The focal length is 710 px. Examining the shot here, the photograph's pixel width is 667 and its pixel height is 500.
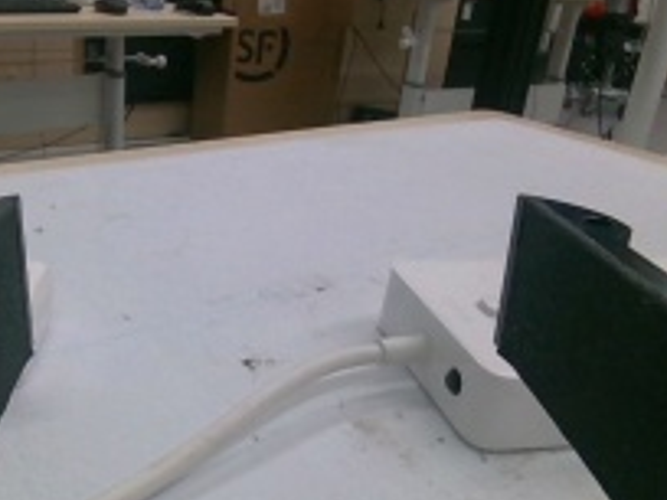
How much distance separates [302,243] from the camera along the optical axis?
38.7 cm

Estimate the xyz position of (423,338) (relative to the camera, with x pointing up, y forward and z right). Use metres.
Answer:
(-0.033, 0.274, 0.032)

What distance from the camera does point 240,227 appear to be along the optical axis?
398 mm

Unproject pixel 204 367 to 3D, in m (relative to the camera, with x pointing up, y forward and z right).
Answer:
(-0.045, 0.266, -0.050)

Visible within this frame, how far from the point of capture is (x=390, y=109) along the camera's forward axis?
2.974 m

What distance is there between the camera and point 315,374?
9.97 inches

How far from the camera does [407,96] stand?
2.517 m

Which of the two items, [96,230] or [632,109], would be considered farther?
[632,109]

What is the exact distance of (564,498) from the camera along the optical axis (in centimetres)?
23.6

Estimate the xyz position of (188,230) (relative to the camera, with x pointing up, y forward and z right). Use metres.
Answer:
(0.011, 0.384, -0.081)

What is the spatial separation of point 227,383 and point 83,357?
5.6 cm

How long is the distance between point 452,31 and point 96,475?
2893mm

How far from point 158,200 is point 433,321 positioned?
21.0 centimetres

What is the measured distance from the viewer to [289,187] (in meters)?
0.471

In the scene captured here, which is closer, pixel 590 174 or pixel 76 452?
pixel 76 452

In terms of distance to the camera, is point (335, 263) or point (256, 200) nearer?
point (335, 263)

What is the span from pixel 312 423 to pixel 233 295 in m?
0.092

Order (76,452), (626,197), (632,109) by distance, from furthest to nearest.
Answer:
(632,109) > (626,197) > (76,452)

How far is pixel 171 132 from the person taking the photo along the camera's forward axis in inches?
113.13

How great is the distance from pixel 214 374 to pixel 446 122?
49.0 centimetres

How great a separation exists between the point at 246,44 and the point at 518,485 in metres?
2.616

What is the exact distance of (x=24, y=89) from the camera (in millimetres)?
1845

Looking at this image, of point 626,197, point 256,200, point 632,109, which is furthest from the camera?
point 632,109
